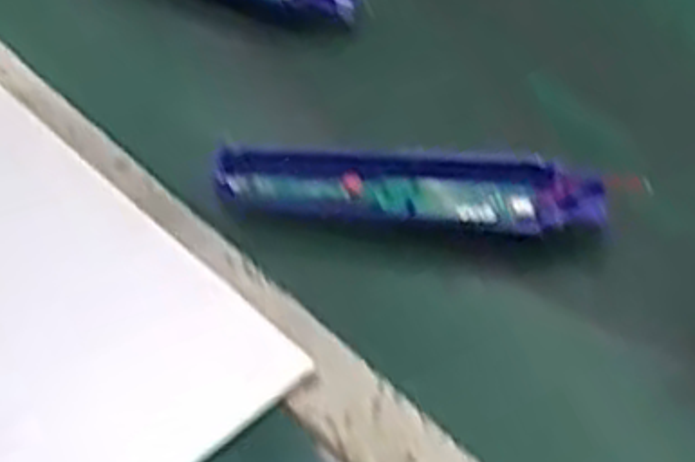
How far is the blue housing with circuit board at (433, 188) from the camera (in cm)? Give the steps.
Opposite edges: (213, 171), (605, 205)
Real size ≈ 17.7 cm
Size in the image = sqrt((605 - 213)^2 + (205 - 171)^2) = 393 px
Focal length ≈ 1310 px
Depth = focal length * real size / size in the image = 1310 * 17.7 / 393 = 59.0 cm
